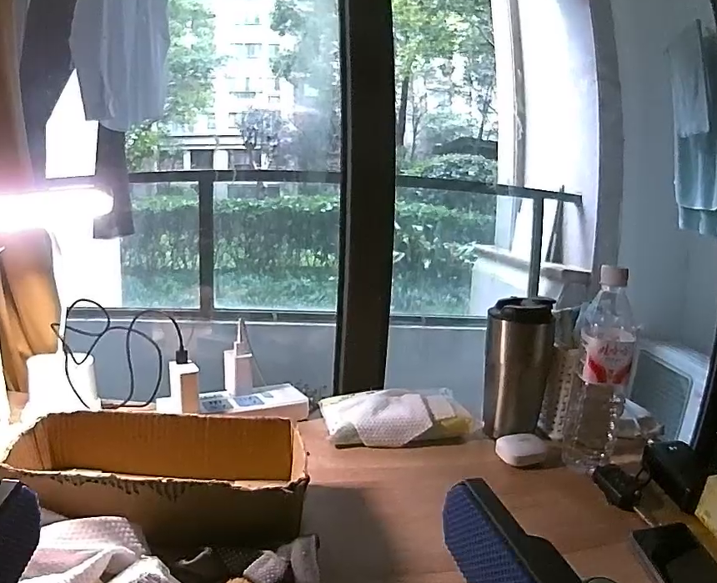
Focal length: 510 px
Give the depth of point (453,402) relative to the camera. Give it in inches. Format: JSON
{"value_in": 25.1}

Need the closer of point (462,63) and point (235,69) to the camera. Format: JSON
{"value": "point (235,69)"}

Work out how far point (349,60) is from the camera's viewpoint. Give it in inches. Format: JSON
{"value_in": 27.3}

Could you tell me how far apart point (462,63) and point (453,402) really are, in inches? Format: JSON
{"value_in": 36.7}

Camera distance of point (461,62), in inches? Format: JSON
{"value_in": 47.7}

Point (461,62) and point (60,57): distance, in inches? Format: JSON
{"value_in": 37.0}

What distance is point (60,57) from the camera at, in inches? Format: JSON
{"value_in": 25.9}

